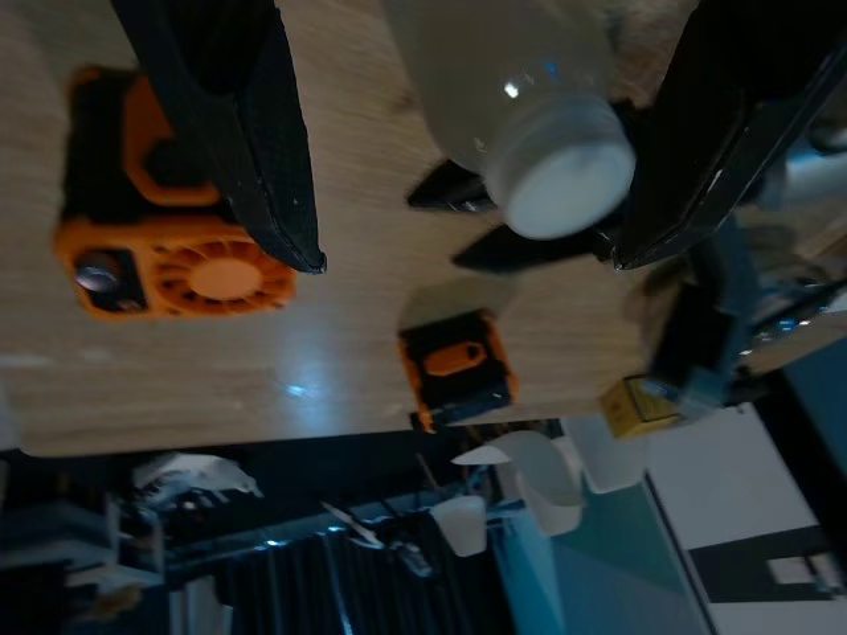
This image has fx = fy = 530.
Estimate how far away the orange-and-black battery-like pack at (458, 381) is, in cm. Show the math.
Physical size ≈ 8.3 cm
Edge pixels: (441, 320), (468, 417)
Size in pixels = √((468 − 441)² + (417 − 320)²) = 101 px
Distance = focal length × physical size ÷ size in pixels = 530 × 8.3 ÷ 101 = 43.6 cm
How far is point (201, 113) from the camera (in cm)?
6.6
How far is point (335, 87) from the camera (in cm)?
22.6
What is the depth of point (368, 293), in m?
0.381
